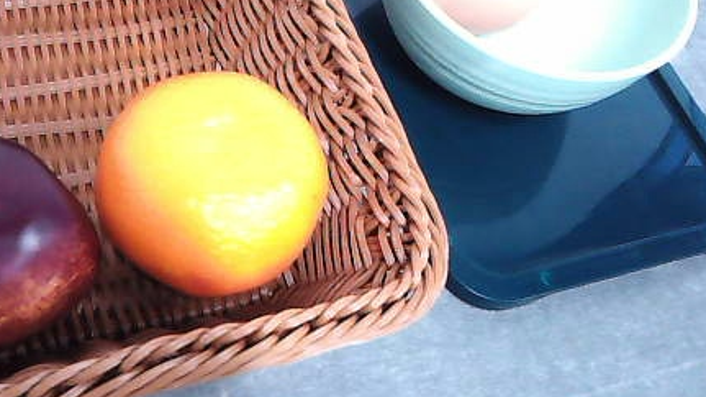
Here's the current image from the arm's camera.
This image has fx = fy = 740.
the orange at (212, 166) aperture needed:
7.4 cm
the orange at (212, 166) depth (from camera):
22.8 cm
